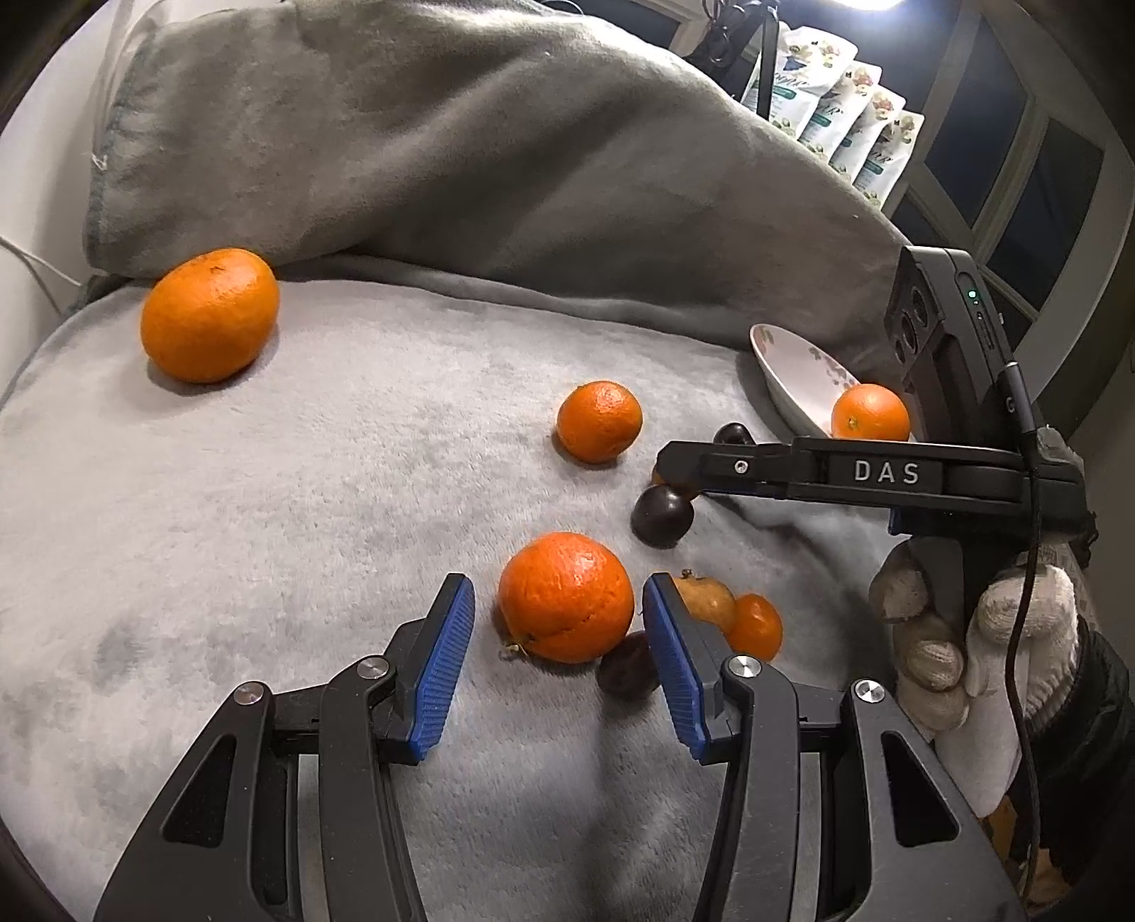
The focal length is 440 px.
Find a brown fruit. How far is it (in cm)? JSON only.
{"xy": [707, 596], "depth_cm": 13.9}
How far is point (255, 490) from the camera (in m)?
0.130
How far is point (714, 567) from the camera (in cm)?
17.8
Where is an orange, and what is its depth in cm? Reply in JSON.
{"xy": [565, 596], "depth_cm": 11.1}
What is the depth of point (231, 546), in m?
0.114
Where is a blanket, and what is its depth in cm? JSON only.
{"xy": [191, 542], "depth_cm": 10.7}
